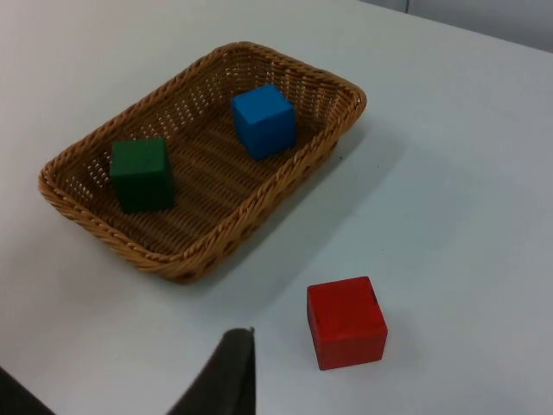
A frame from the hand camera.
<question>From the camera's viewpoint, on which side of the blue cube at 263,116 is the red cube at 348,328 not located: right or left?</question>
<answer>left</answer>
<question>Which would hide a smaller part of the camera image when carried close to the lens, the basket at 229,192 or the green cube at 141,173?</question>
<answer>the green cube</answer>
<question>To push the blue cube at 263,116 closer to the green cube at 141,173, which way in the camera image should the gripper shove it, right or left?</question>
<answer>left</answer>
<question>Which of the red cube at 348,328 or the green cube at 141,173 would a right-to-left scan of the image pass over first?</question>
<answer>the red cube</answer>
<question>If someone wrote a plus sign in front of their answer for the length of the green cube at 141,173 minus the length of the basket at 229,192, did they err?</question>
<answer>yes</answer>
